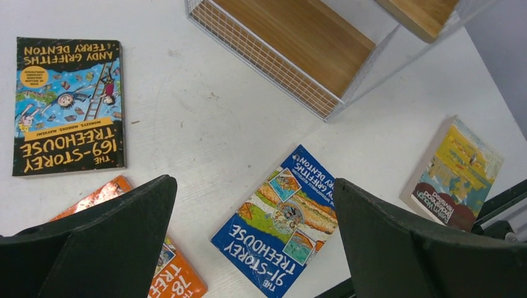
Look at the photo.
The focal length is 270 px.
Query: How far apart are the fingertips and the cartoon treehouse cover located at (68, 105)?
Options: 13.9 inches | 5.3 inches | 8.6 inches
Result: 13.9 inches
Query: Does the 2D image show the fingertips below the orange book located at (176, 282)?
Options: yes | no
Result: no
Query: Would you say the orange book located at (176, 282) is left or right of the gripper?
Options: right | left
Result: left
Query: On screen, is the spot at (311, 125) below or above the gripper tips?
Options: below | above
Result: above
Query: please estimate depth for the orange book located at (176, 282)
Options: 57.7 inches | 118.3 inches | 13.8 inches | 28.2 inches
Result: 13.8 inches
